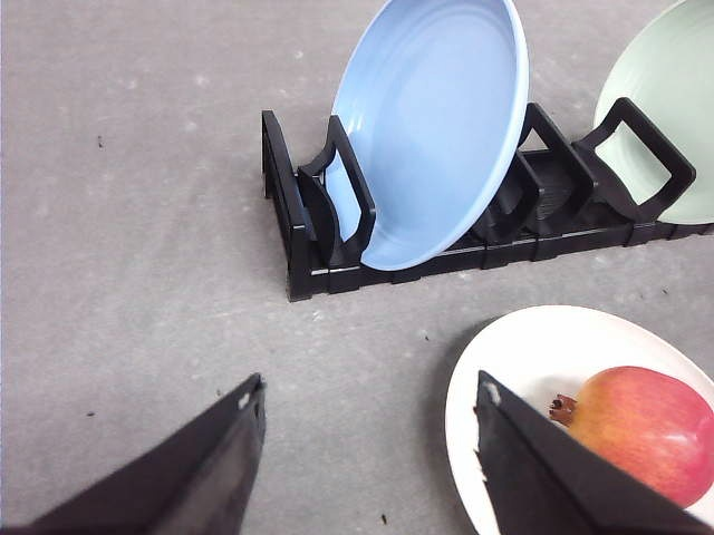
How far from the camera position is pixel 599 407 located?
0.285 metres

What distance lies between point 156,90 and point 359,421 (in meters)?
0.379

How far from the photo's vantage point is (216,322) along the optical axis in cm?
35.0

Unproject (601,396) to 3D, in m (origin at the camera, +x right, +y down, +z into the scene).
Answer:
(0.131, 0.074, 0.289)

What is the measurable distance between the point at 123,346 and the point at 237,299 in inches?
3.06

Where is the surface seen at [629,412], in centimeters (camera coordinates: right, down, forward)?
(13.8, 7.8, 27.2)

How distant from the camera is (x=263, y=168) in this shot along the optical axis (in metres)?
0.415

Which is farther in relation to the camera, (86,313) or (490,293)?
(490,293)

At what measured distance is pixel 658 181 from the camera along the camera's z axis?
0.452 meters

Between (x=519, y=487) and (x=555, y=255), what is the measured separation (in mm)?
361

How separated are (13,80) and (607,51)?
685 millimetres

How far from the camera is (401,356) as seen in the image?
1.165 ft

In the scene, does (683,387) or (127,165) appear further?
(127,165)

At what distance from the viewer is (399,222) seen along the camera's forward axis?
1.234 feet

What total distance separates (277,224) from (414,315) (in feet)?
0.443

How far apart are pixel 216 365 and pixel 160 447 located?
251 millimetres

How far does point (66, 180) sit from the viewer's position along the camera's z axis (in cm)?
41.0

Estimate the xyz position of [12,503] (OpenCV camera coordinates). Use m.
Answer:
(-0.189, 0.125, 0.266)

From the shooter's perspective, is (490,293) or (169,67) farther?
(169,67)

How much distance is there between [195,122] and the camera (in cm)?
47.6

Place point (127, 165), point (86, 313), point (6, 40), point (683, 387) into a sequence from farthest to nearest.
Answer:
point (6, 40), point (127, 165), point (86, 313), point (683, 387)

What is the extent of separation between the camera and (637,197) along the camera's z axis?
46.1 cm

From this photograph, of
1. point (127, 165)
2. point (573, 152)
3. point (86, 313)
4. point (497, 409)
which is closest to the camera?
point (497, 409)
